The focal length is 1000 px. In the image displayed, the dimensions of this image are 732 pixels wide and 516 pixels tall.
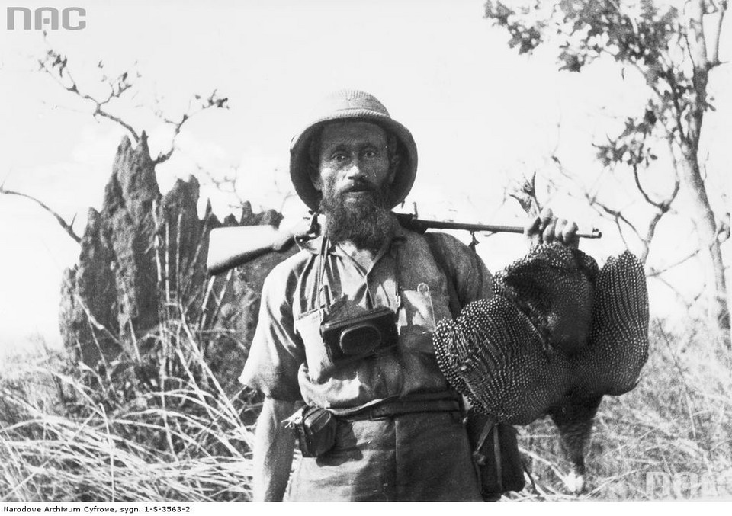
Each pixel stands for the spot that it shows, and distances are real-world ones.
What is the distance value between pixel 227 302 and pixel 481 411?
223cm

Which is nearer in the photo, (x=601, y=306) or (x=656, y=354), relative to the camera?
(x=601, y=306)

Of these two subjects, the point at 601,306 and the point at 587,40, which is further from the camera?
the point at 587,40

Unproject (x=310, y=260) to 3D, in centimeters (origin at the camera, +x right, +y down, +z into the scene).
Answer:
(-16, 1, 296)

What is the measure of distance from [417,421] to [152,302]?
2.24 m

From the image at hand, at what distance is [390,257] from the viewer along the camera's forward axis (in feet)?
9.58

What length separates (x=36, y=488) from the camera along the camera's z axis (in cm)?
426

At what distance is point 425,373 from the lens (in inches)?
107

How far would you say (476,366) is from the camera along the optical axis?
8.48ft

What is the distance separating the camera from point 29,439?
4383mm

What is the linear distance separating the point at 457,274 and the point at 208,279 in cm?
199

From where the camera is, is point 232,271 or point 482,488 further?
point 232,271

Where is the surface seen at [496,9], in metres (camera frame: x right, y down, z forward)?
(0.60, -1.15, 4.60)

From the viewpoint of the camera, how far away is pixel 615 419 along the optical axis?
443cm

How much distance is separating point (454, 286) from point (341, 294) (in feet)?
1.12

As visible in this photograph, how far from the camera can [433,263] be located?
291cm

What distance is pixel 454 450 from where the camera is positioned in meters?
2.74

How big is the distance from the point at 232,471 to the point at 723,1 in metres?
3.05

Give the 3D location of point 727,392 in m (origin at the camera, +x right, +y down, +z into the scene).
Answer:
(1.59, 0.59, 4.38)

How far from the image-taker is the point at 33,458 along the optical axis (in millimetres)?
4324

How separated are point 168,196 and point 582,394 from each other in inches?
107
